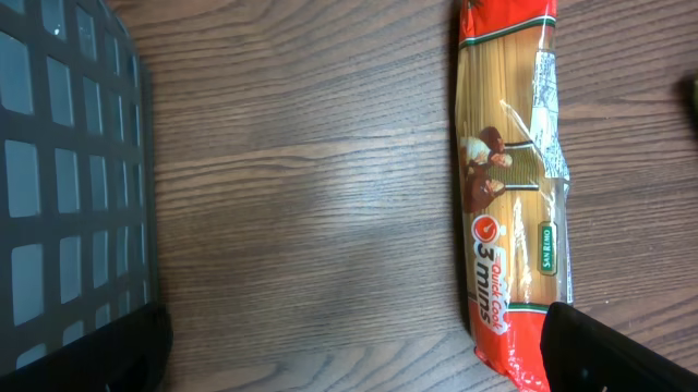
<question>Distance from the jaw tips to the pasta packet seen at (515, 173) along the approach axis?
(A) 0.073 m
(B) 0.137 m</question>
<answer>B</answer>
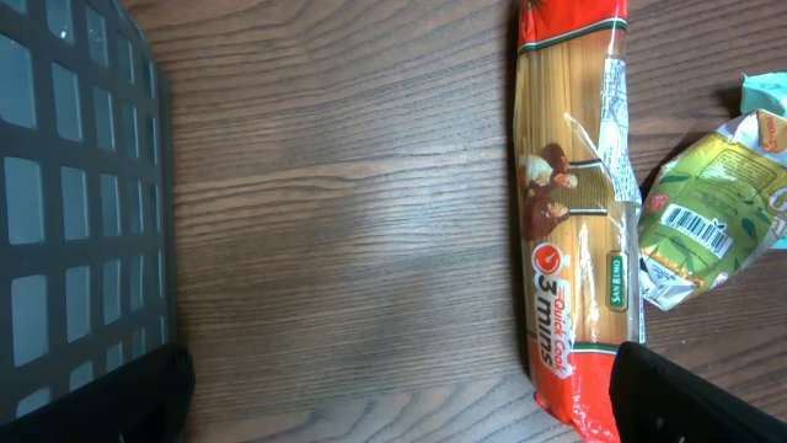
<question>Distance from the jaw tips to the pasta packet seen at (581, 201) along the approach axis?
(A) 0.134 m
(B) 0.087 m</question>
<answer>A</answer>
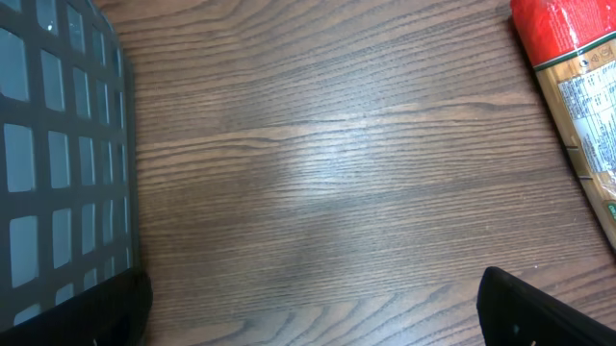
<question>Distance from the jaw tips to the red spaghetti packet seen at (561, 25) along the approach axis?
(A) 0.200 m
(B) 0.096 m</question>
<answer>A</answer>
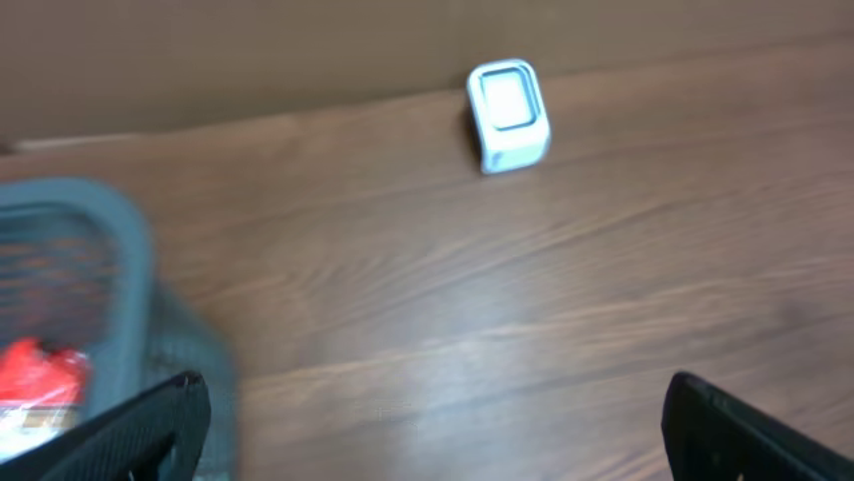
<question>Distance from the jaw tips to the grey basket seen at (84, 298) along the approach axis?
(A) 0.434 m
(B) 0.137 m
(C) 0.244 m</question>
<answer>C</answer>
